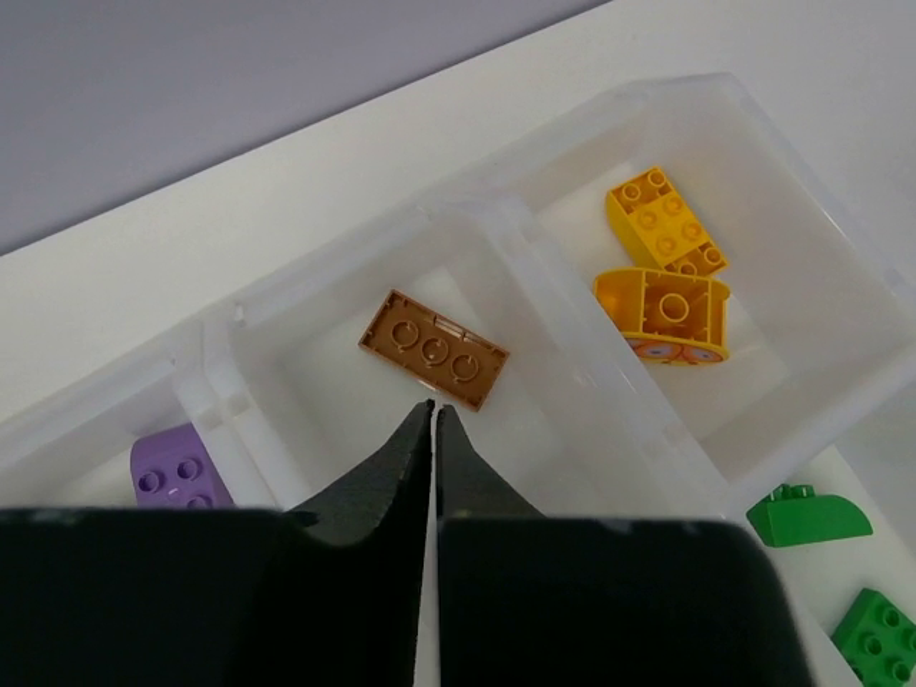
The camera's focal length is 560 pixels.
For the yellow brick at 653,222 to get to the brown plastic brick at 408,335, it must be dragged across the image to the left.
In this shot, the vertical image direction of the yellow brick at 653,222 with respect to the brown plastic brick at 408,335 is up.
